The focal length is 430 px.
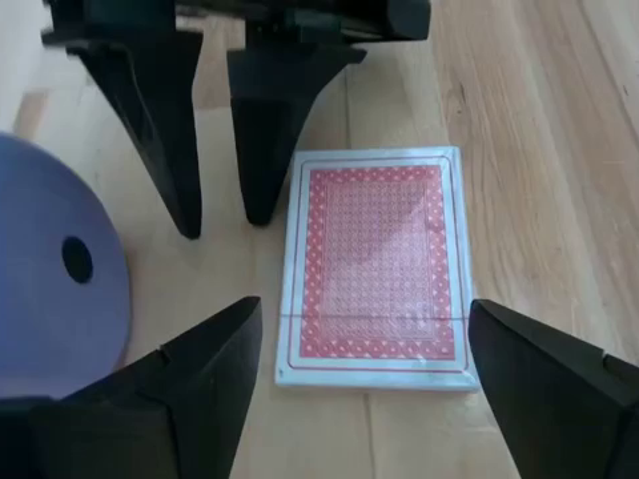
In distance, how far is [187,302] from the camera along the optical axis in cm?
17.7

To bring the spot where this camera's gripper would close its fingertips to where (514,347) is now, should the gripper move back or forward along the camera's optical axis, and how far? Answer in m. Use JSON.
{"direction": "back", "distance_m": 0.026}

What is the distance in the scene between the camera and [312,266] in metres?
0.169

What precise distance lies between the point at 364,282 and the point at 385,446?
0.057 meters

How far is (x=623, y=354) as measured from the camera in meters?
0.148

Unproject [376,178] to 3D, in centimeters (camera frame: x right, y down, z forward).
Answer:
(2.4, -2.5, 18.1)

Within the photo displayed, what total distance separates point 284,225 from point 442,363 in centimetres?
8.4

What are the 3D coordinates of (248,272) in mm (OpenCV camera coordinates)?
(-29, 13, 179)

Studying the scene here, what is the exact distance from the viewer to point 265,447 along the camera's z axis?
0.151 metres

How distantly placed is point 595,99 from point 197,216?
18.1cm

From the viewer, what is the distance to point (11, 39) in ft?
0.848

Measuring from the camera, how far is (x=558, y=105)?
0.631 feet

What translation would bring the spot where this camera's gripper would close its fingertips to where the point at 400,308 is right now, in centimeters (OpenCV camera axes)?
(1.7, 0.6, 5.0)

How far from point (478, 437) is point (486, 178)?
0.333 ft

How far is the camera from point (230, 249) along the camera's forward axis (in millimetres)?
184

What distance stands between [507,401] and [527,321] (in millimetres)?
17

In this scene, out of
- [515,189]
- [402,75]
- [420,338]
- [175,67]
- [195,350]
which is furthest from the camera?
[402,75]

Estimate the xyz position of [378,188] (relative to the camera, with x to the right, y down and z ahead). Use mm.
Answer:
(25, -21, 179)

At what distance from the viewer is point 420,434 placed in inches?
5.76

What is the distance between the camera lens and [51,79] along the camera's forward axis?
24.0 centimetres

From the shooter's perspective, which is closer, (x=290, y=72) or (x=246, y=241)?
(x=290, y=72)

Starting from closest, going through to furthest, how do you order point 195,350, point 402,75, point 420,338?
point 195,350 → point 420,338 → point 402,75

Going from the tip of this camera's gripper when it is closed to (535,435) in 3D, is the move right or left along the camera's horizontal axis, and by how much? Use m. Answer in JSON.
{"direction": "right", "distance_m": 0.027}

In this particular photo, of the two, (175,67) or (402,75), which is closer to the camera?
(175,67)

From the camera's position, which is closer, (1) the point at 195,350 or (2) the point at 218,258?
(1) the point at 195,350

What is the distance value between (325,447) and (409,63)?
17.7cm

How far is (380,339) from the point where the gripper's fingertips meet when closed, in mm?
50
